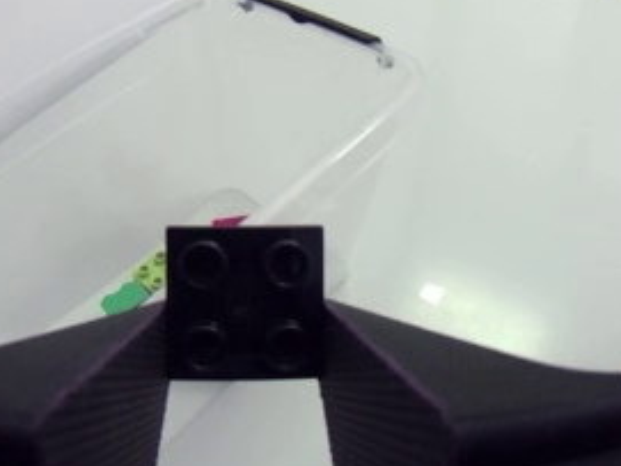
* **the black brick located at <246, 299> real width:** 3.0 cm
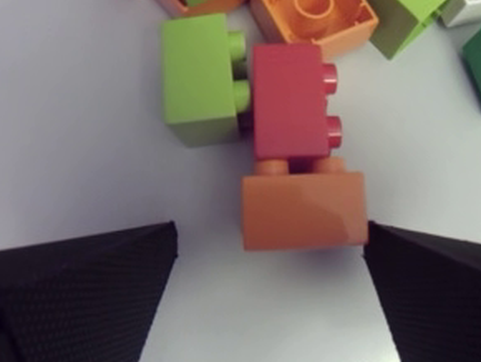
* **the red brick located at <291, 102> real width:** 2.0 cm
